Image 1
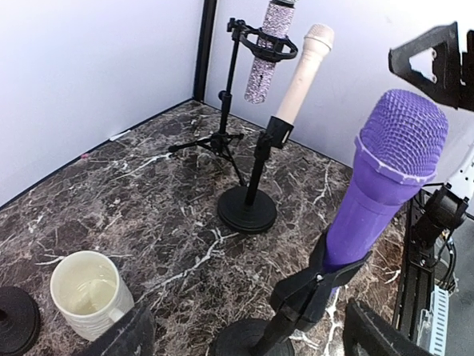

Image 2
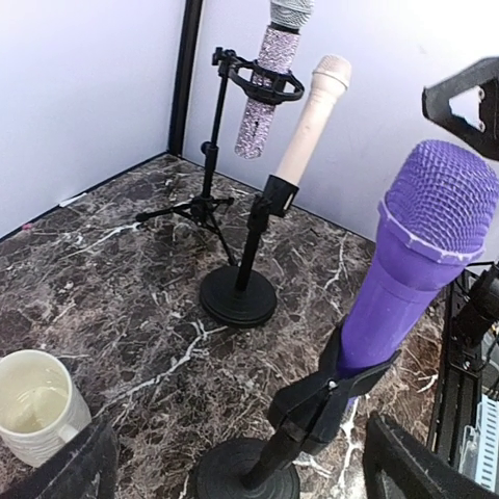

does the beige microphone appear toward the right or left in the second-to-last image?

right

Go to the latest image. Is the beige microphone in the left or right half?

right

